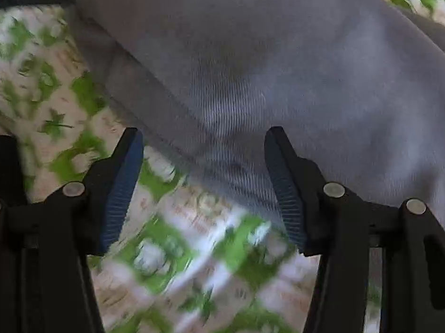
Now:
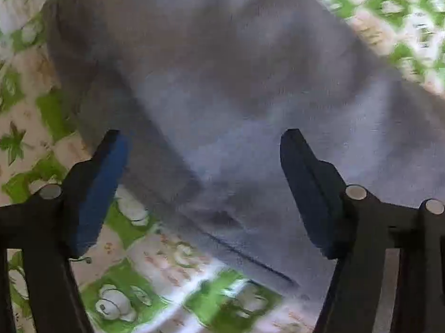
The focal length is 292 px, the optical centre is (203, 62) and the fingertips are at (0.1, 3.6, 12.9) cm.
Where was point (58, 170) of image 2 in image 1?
[96, 142]
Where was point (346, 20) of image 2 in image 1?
out of view
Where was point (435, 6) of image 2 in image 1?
out of view
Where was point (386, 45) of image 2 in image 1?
out of view
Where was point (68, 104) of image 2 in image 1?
[98, 84]
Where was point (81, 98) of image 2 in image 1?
[107, 77]
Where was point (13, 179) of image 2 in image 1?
[58, 157]
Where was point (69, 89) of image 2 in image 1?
[97, 71]
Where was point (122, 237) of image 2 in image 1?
[153, 193]
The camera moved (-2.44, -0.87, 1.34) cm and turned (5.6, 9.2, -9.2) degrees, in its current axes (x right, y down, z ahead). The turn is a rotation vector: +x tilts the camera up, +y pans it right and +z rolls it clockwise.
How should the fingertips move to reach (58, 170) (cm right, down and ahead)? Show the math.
Match in image 1: (96, 142)
Lens distortion: too large to triangulate
Depth by eye: about 15.3 cm
Right of the camera: about -8.8 cm
Down from the camera: about 6.6 cm
From the fingertips = (right, down, depth) - fingertips = (-8.8, 6.6, 15.3) - (0.1, 3.6, 12.9) = (-8.9, 3.0, 2.4) cm
Between the fingers? no
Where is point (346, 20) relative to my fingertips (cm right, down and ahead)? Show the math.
Match in image 1: out of view, so can't triangulate
Depth by eye: about 20.2 cm
Right of the camera: about 11.0 cm
Down from the camera: about -3.2 cm
From the fingertips = (right, down, depth) - fingertips = (11.0, -3.2, 20.2) - (0.1, 3.6, 12.9) = (10.9, -6.8, 7.3) cm
Between the fingers? no
